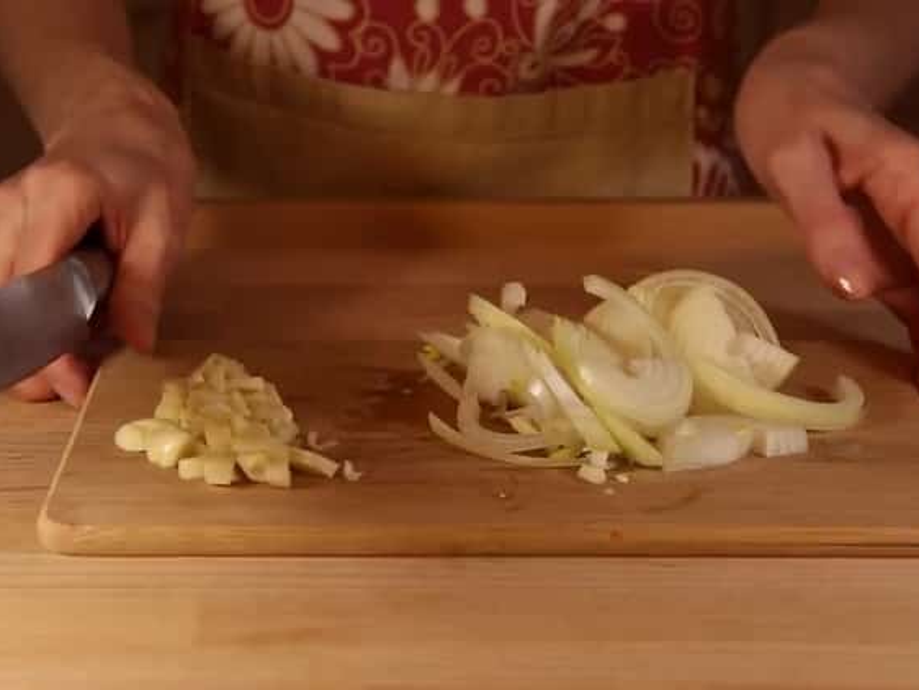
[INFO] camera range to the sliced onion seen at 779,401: 112.1 centimeters.
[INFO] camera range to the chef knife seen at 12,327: 107.3 centimeters.
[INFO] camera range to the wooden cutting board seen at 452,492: 106.9 centimeters.
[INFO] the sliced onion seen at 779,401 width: 1.2 centimeters.
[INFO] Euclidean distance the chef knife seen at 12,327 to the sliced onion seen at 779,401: 33.4 centimeters.
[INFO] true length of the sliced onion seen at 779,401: 7.4 centimeters.
